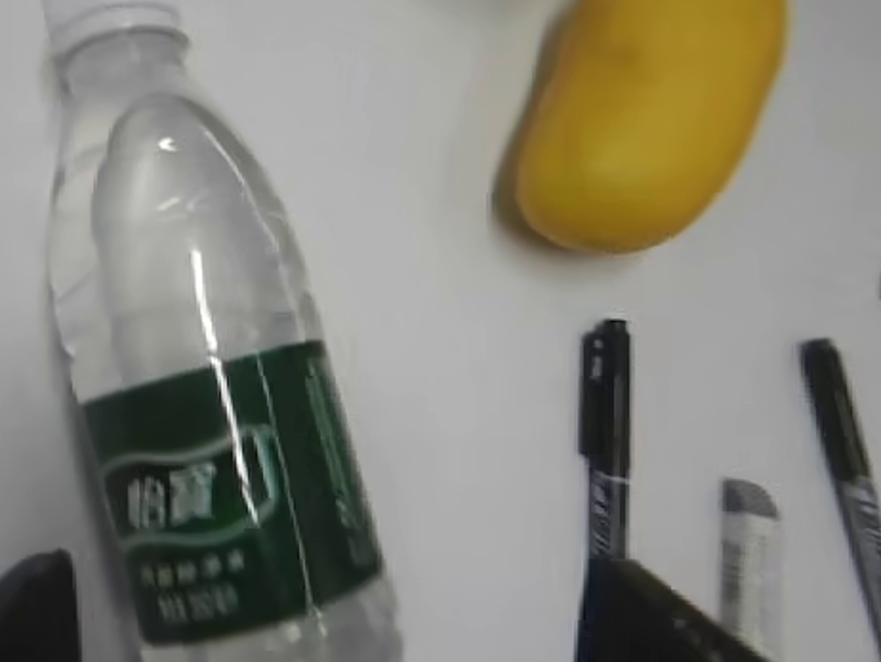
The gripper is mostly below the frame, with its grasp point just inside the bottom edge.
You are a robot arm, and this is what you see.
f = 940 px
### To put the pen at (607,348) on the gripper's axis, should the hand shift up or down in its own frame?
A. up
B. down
B.

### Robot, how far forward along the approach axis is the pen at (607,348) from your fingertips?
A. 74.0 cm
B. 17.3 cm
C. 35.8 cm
B.

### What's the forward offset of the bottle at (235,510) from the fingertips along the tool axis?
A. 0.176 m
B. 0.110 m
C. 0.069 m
C.

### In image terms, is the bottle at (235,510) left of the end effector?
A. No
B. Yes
B.

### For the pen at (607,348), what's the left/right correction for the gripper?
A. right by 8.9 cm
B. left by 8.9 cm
A.

